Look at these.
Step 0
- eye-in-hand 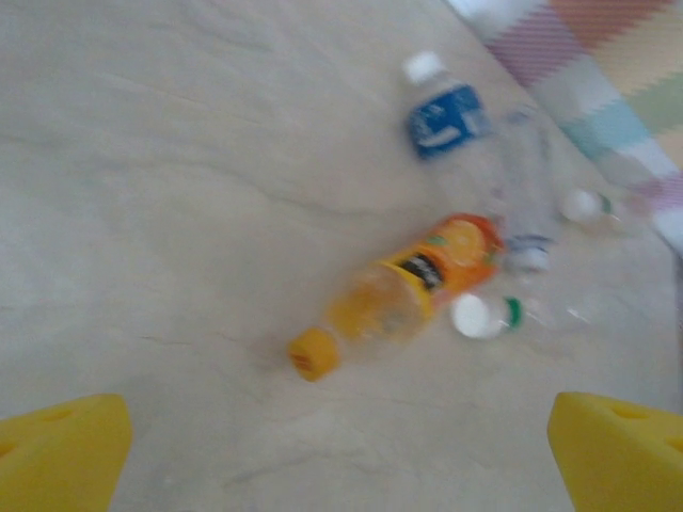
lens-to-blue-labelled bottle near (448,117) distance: 35.9 cm
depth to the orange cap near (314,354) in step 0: 24.6 cm
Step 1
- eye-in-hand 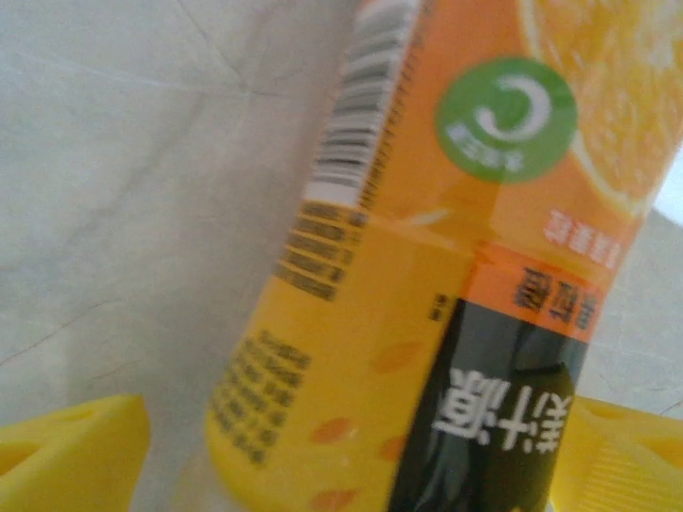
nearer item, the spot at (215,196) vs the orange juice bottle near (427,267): The orange juice bottle near (427,267)
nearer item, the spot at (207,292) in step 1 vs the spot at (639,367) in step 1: The spot at (207,292) in step 1
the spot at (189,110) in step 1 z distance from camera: 9.6 cm
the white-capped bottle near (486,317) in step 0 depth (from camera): 34.4 cm
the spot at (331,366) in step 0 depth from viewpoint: 25.0 cm
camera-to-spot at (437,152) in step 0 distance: 37.5 cm
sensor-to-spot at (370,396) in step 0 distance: 31.6 cm
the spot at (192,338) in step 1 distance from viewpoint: 10.2 cm
